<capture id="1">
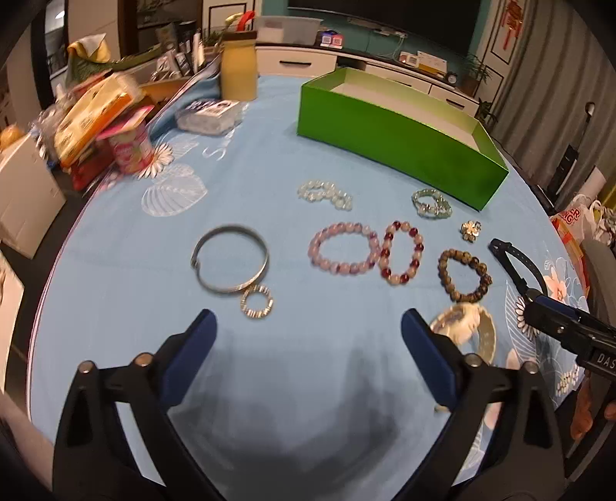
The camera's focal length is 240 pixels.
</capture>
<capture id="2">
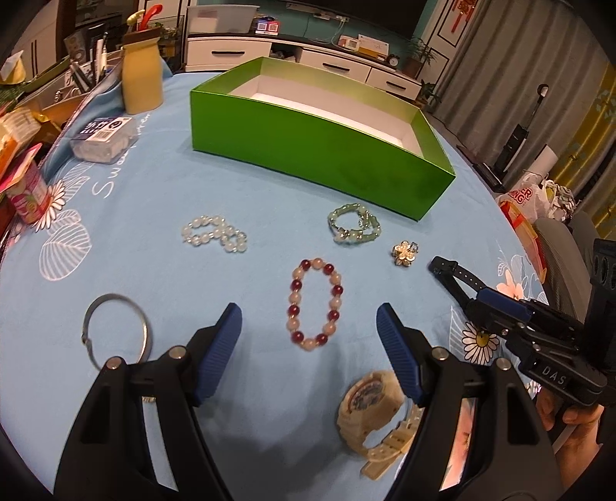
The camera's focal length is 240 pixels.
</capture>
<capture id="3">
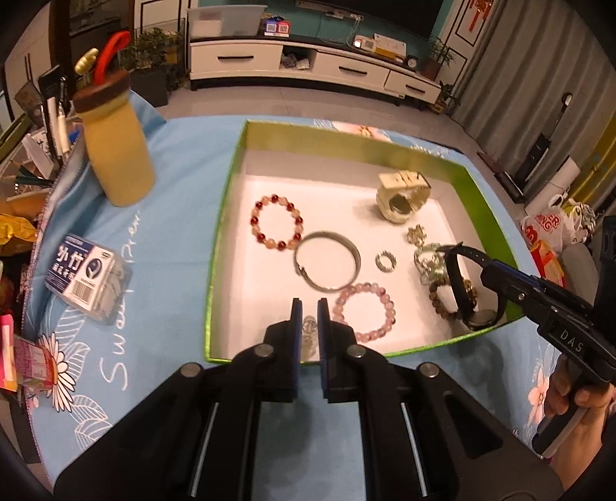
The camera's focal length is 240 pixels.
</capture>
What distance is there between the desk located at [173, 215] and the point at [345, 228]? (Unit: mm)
178
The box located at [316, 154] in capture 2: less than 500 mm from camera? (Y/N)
Y.
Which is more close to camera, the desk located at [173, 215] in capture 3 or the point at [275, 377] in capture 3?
point at [275, 377] in capture 3
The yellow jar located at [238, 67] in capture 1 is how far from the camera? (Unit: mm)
302
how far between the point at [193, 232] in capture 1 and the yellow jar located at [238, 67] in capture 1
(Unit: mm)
311
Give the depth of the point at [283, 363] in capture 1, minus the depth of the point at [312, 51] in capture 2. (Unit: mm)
-1184
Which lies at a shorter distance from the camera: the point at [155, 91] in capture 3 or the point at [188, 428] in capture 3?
point at [188, 428] in capture 3
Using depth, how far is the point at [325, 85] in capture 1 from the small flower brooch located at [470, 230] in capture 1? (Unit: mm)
286
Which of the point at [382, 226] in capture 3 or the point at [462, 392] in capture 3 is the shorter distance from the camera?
point at [462, 392] in capture 3
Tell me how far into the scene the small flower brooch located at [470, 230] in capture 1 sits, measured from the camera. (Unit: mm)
213
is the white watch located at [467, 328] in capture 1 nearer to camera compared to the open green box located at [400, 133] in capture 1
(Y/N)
Y.
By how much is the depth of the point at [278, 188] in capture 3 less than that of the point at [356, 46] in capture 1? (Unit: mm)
1214
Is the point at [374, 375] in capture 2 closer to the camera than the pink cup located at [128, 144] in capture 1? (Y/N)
Y.
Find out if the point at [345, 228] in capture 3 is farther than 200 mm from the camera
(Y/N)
Y.
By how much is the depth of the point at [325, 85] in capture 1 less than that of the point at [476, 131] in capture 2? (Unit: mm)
1437
